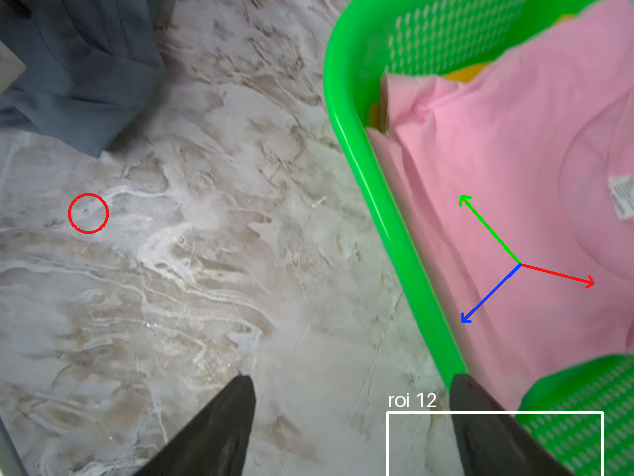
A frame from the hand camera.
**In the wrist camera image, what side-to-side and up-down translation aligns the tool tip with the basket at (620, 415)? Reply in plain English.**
Shift 0.224 m right and 0.139 m down.

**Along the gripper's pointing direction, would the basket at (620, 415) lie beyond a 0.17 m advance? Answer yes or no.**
no

